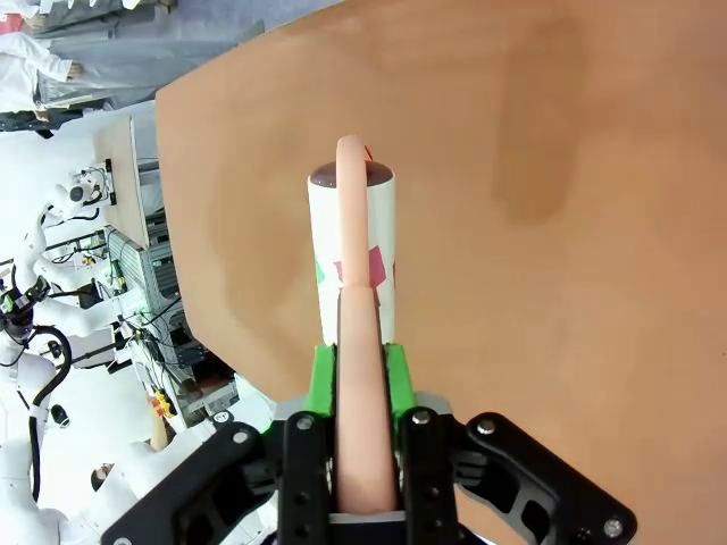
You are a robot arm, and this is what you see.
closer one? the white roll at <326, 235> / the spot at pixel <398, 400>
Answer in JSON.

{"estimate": "spot at pixel <398, 400>"}

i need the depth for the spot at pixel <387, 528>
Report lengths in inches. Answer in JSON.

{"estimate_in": 3.1}

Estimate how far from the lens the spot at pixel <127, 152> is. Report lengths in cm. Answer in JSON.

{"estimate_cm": 154.7}

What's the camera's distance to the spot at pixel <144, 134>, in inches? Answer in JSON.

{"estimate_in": 90.5}

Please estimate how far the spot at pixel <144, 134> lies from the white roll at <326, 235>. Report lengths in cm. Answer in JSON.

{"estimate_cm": 270.1}

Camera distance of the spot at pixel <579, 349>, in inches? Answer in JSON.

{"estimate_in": 11.7}

